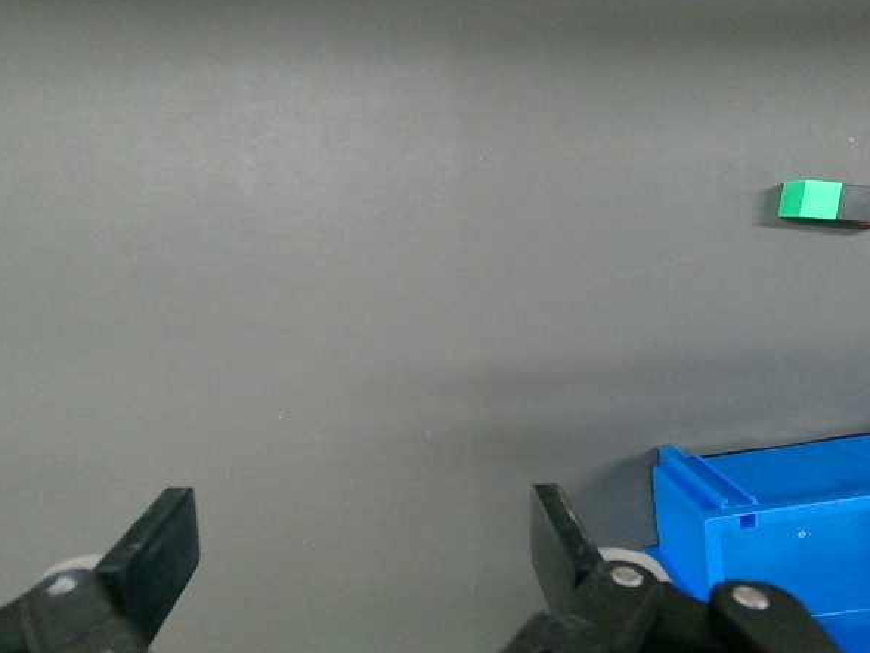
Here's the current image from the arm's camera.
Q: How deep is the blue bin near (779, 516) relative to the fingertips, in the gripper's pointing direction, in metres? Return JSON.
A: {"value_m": 0.29}
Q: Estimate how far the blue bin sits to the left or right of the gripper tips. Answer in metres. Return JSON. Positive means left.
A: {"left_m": -0.32}
